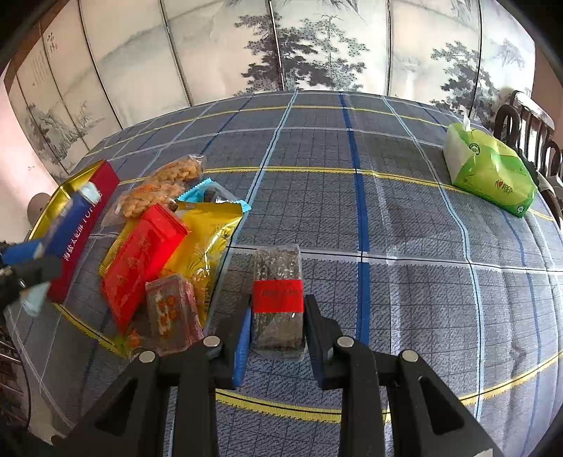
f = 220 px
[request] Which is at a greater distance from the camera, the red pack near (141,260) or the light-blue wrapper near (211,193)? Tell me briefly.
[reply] It would be the light-blue wrapper.
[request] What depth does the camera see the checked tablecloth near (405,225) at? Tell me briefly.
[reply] Depth: 6.4 in.
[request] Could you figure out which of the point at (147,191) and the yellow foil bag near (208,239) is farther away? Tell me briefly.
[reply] Looks like the point at (147,191).
